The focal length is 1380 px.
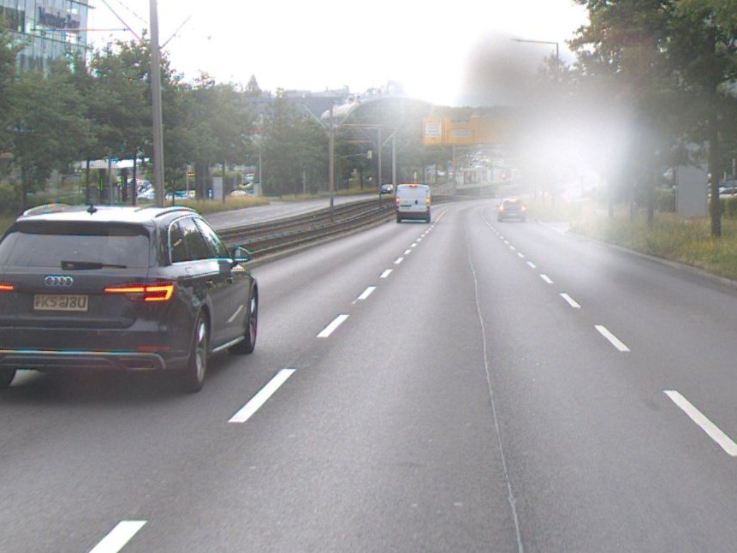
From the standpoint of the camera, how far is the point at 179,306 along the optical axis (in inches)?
381

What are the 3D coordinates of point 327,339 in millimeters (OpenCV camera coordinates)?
(-443, 657, 15361)

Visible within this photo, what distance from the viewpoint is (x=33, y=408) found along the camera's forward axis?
1025 cm

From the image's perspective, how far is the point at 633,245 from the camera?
41620 mm

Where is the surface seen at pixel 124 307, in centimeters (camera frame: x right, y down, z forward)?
(-165, 20, 967)

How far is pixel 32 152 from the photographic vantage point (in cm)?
7134

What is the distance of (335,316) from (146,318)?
29.4ft

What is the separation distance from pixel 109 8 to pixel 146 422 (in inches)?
1186

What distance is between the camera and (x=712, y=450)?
851 centimetres

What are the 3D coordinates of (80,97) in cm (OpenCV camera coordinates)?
(-1532, -917, 7517)

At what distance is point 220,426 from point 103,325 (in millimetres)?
1024

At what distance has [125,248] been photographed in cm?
961

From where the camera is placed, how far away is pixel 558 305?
797 inches

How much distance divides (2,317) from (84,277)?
0.58 m

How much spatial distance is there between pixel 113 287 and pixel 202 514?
3.02 metres

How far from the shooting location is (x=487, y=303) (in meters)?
20.7

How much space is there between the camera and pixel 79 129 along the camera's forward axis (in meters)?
74.0
